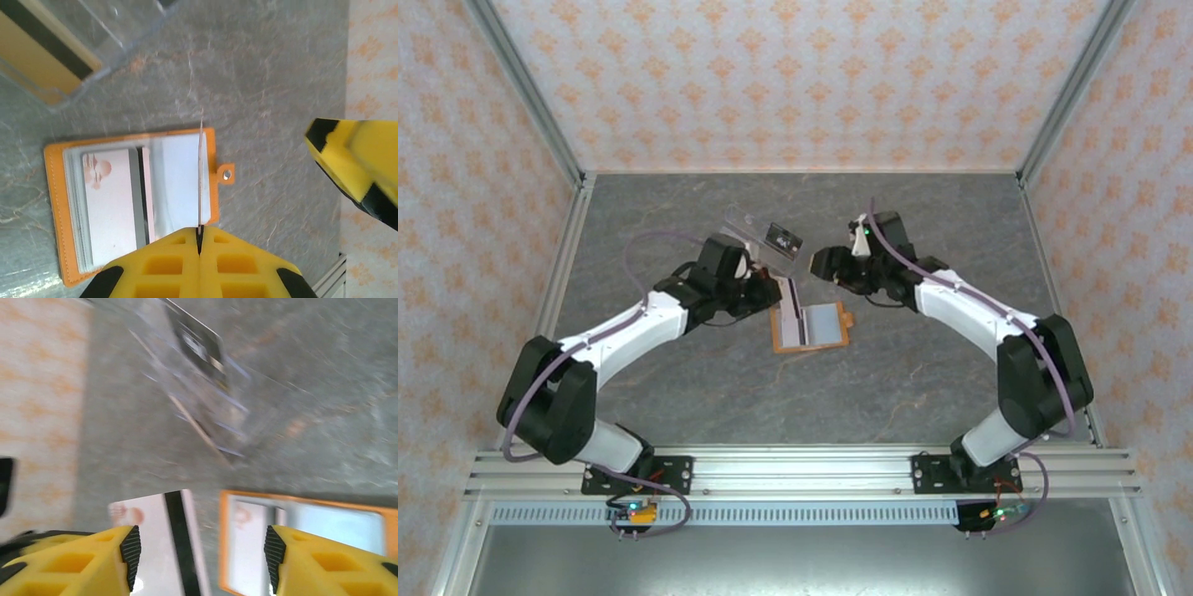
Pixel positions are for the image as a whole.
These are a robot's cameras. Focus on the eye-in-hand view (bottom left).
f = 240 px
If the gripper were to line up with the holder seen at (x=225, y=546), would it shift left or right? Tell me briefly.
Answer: Hmm, right.
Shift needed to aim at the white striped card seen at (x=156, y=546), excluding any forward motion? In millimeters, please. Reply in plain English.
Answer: 31 mm to the left and 59 mm down in the end effector's frame.
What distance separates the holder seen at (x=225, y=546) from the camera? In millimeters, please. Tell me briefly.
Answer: It's 256 mm away.
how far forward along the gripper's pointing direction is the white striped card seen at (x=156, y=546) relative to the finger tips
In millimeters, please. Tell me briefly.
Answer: About 47 mm along the axis.
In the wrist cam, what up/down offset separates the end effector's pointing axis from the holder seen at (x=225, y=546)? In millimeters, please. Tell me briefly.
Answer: I'd say 137 mm down.
